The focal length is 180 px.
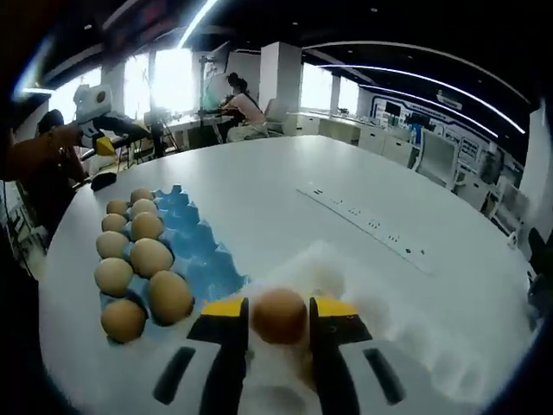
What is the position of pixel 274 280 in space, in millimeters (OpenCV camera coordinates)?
(-4, 56, 144)

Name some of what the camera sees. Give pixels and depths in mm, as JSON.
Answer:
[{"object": "egg tray", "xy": [193, 246], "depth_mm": 180}, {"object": "table", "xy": [285, 185], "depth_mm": 368}]

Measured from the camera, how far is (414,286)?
170 millimetres

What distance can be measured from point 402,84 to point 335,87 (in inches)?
103.42

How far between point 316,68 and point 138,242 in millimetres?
6624

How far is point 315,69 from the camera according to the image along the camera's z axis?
450.0cm

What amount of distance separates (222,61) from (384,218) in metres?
1.73

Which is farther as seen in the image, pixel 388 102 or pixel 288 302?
pixel 388 102

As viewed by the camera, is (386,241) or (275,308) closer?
(275,308)

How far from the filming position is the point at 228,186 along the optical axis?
0.35 metres

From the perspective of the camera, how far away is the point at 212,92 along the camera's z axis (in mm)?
1376

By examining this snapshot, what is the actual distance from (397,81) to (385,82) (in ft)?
2.41

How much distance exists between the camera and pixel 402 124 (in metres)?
4.57

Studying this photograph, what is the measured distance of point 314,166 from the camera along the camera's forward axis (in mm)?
485

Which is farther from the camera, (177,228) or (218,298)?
(177,228)

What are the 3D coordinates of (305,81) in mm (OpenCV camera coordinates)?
(807, -4023, 4470)

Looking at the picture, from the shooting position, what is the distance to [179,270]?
13.6 cm

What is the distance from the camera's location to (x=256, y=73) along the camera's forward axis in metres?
3.59
